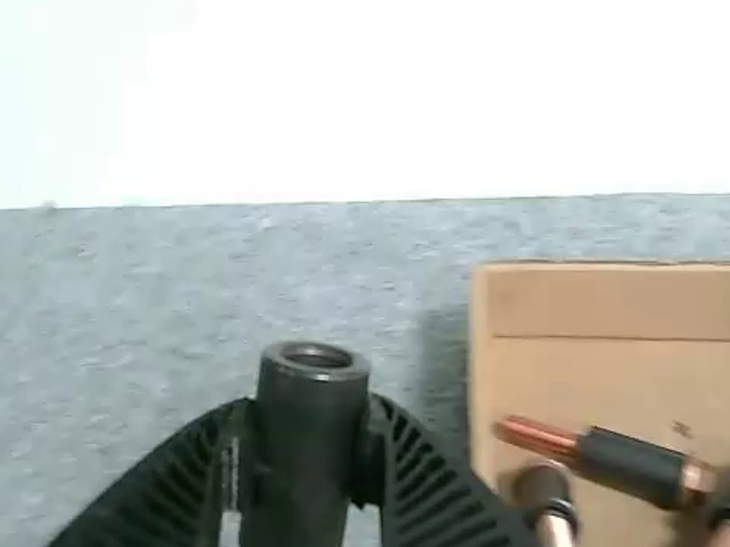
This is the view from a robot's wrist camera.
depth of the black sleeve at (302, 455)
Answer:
4.6 inches
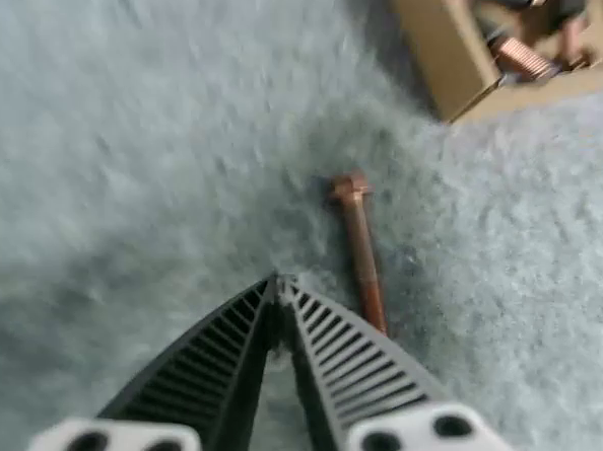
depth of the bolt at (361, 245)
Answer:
7.6 inches
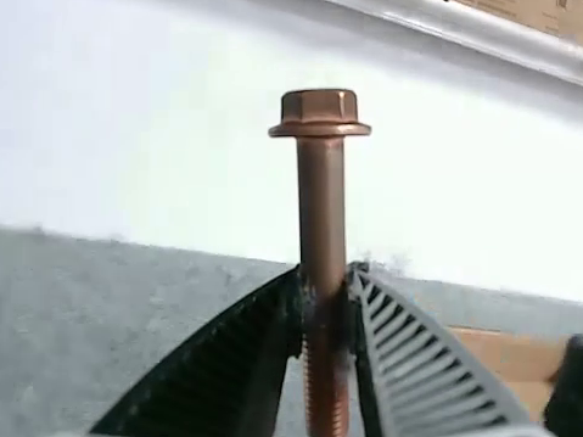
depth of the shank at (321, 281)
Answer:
4.3 inches
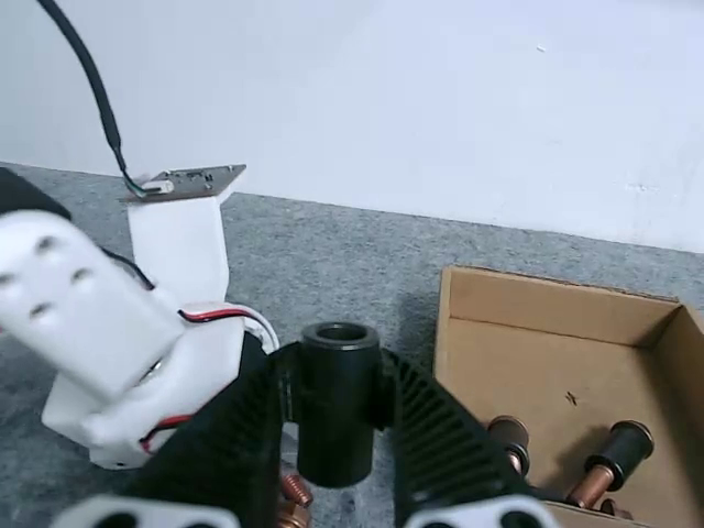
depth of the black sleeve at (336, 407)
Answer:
4.6 inches
